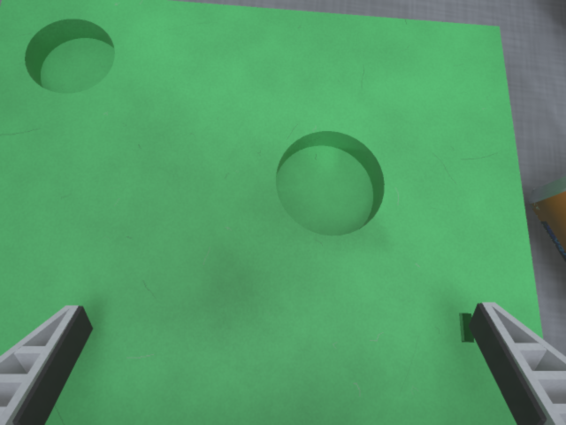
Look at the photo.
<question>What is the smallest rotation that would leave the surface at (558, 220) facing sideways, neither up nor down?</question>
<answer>approx. 3°</answer>
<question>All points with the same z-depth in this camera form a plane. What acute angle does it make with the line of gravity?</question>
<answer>approx. 75°</answer>
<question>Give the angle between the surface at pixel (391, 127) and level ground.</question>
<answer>approx. 0°</answer>
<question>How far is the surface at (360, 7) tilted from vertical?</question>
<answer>approx. 90°</answer>
